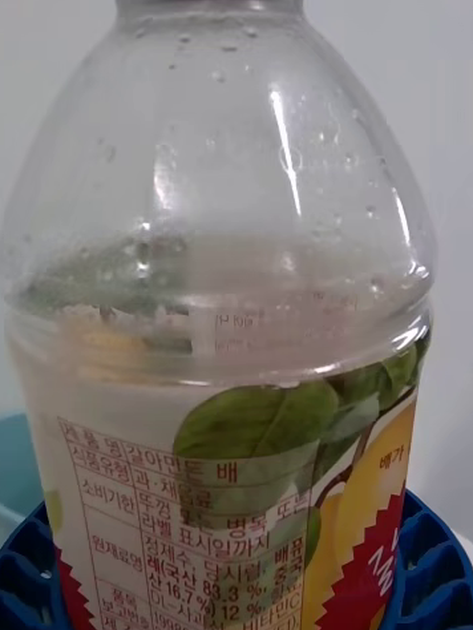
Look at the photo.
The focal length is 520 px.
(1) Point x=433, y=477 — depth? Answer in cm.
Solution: Maybe 92.4 cm.
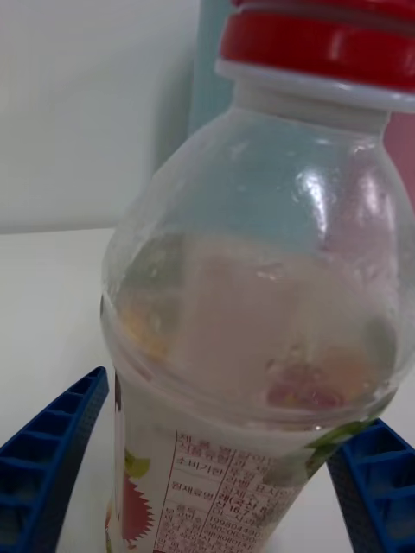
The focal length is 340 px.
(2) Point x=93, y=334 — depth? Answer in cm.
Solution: Maybe 24.7 cm.
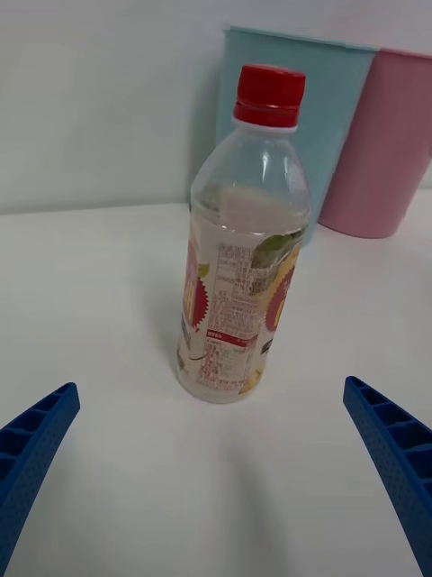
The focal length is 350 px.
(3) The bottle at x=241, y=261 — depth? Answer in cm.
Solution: Maybe 18.6 cm.
